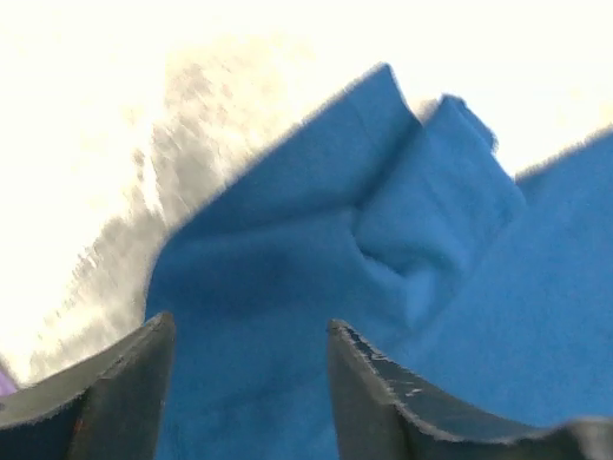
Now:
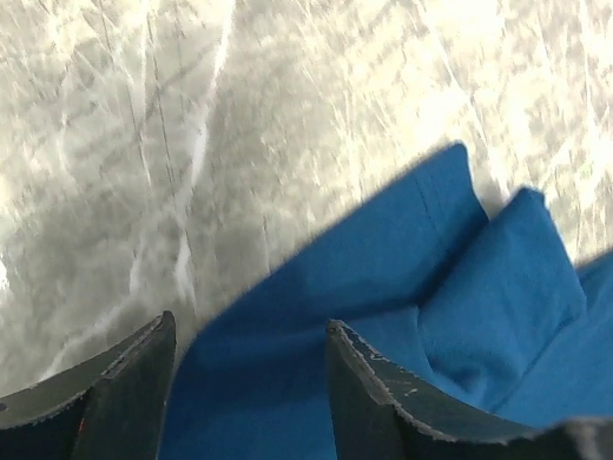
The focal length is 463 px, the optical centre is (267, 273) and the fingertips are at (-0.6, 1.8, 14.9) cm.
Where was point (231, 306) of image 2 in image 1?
[194, 216]
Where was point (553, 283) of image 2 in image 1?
[483, 181]
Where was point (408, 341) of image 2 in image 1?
[350, 237]
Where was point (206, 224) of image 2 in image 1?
[167, 150]
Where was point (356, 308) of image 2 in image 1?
[305, 213]
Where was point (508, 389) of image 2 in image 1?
[454, 280]
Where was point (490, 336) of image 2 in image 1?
[430, 232]
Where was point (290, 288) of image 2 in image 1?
[244, 199]
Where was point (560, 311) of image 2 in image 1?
[499, 208]
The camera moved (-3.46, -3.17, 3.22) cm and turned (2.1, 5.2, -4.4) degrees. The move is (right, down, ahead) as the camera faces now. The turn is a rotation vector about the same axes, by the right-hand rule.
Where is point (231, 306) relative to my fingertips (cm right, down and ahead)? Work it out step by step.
In image 1: (194, 216)
Lens distortion: small
With the camera's turn undone = (194, 216) rotated by (-2.1, -5.2, 4.4) degrees = (155, 225)
Parallax in y = 225 - 306 = -81 px
Pixels from centre = 225 - 273 = -48 px
Depth = (focal length * move down - pixels from centre * move ahead) / parallax = (463 * (-3.17) - (-48) * 3.22) / (-81) = (-1467.71 - (-154.56)) / (-81) = -1313.15 / (-81) = 16.2 cm
Right of the camera = (x - centre x) * depth / focal length = (231 - 267) * 16.2 / 463 = -1.3 cm
Down from the camera = (y - centre y) * depth / focal length = (306 - 273) * 16.2 / 463 = 1.2 cm
Offset = (right, down, depth) - fingertips = (-1.3, 1.2, 16.2) - (-0.6, 1.8, 14.9) = (-0.7, -0.6, 1.3) cm
Between the fingers? maybe
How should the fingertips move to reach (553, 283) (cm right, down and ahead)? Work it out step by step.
In image 1: (483, 181)
Lens distortion: small
With the camera's turn undone = (483, 181) rotated by (-2.1, -5.2, 4.4) degrees = (438, 216)
Parallax in x = 438 - 553 = -115 px
Pixels from centre = 438 - 267 = 171 px
Depth = (focal length * move right - pixels from centre * move ahead) / parallax = (463 * (-3.46) - 171 * 3.22) / (-115) = (-1601.98 - 550.62) / (-115) = -2152.6 / (-115) = 18.7 cm
Right of the camera = (x - centre x) * depth / focal length = (553 - 267) * 18.7 / 463 = 11.6 cm
Down from the camera = (y - centre y) * depth / focal length = (283 - 273) * 18.7 / 463 = 0.4 cm
Offset = (right, down, depth) - fingertips = (11.6, 0.4, 18.7) - (-0.6, 1.8, 14.9) = (12.2, -1.4, 3.8) cm
Between the fingers? no
